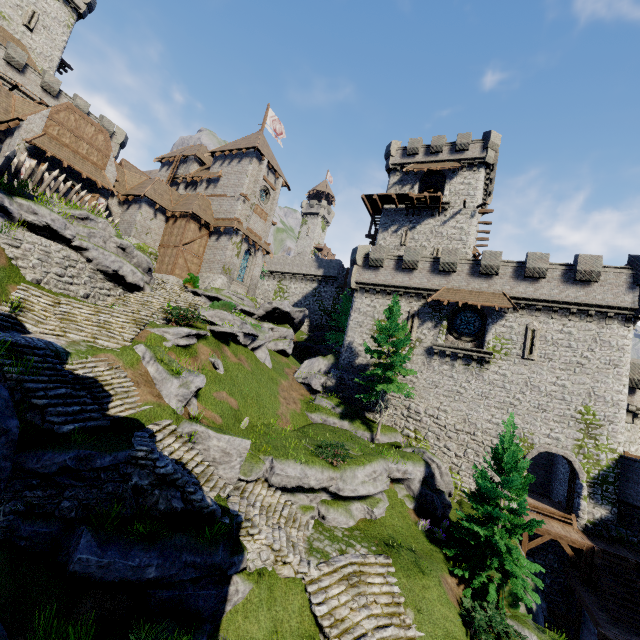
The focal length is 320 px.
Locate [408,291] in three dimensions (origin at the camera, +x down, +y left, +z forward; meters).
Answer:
(-2.42, -7.50, 27.12)

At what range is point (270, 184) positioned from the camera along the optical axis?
1446 inches

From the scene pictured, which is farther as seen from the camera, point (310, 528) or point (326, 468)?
point (326, 468)

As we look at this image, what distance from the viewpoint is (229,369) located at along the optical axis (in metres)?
20.8

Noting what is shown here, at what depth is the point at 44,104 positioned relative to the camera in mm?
33062

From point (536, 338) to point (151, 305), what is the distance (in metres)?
26.6

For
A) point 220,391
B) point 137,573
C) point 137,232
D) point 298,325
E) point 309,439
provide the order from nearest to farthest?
1. point 137,573
2. point 220,391
3. point 309,439
4. point 137,232
5. point 298,325

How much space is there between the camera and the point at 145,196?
98.3ft

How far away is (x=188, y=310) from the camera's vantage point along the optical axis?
1906cm

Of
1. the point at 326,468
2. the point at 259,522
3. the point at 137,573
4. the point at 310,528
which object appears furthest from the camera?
the point at 326,468

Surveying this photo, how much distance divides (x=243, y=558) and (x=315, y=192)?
7995 cm

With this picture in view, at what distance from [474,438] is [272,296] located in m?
34.4

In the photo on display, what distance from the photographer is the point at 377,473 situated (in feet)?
56.1

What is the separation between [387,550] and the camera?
1436cm

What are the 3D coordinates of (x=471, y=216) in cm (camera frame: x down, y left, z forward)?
(-1039, -1521, 3212)

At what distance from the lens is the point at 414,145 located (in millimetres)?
35344

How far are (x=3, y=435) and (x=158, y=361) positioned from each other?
690cm

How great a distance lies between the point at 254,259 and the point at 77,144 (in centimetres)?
1755

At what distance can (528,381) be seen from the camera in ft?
74.0

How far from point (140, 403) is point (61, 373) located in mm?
2937

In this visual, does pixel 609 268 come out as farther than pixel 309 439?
Yes

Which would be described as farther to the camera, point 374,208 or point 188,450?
point 374,208

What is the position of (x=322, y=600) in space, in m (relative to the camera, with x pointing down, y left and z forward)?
(9.80, -0.09, 11.18)
